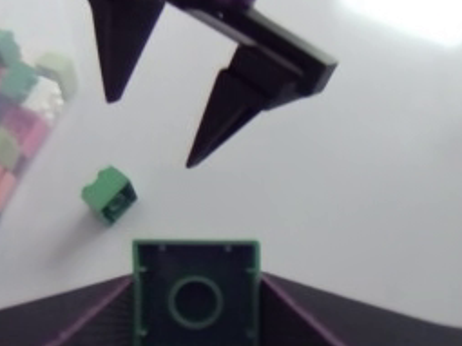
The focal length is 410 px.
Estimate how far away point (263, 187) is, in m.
0.302
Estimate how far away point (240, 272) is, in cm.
10.2
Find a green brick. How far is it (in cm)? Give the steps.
Pixel: (109, 194)
Edge pixels: (93, 211), (126, 177)
Size in the image = √((126 - 93)² + (211 - 177)²) = 47 px
Actual size ≈ 3.2 cm
Distance = focal length · actual size / size in the image = 410 · 3.2 / 47 = 27.9 cm
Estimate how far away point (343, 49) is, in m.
0.366
